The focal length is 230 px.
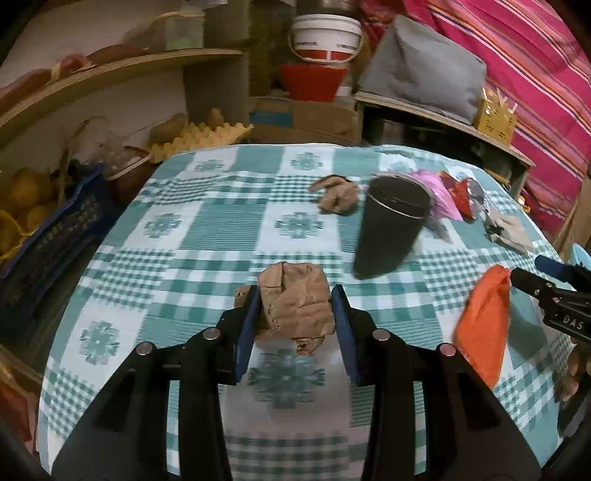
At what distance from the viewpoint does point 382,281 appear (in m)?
0.18

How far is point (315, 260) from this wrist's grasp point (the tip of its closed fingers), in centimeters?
7.6

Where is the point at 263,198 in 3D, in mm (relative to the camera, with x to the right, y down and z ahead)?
(-38, -45, 274)

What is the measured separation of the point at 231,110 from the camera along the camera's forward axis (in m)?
0.66

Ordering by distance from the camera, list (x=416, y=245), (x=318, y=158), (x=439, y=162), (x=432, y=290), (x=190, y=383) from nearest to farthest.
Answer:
(x=190, y=383)
(x=432, y=290)
(x=416, y=245)
(x=318, y=158)
(x=439, y=162)

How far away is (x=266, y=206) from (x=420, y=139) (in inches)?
38.55

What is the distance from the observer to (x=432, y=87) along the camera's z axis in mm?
588

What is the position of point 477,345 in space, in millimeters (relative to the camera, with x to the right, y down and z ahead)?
(147, 88, 124)

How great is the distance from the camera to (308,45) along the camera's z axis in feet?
2.22

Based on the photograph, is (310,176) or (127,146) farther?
(127,146)

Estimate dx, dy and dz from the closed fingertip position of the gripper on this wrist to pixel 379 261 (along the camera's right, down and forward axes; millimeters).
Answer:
(67, -15, 40)

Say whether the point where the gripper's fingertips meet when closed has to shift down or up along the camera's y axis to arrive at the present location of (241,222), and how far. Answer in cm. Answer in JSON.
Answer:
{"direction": "up", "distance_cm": 4.8}

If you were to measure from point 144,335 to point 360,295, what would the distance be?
0.18 metres

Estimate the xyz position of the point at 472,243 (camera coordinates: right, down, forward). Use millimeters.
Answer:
(220, 10, 221)

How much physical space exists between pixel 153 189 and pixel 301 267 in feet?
0.96

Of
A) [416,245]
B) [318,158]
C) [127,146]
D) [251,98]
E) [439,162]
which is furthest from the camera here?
[251,98]

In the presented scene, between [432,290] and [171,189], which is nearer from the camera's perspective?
[432,290]

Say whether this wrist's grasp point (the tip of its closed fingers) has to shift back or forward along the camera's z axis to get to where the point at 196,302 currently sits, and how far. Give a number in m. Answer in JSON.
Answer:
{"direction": "forward", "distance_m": 0.035}

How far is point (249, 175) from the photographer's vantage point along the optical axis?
31.6 centimetres

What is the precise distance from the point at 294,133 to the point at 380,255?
618mm

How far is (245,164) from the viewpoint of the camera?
0.34m

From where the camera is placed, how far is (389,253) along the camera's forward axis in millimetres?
167

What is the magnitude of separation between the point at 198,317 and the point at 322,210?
0.565 ft

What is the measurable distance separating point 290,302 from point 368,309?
9.2 cm

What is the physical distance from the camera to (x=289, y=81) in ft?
2.09

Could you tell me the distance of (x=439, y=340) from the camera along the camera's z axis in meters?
0.14

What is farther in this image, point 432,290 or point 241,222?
point 241,222
